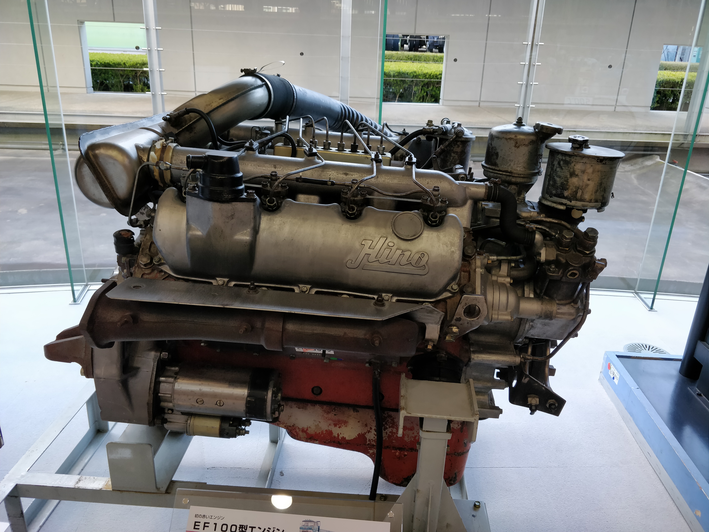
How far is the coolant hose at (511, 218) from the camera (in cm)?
113.1
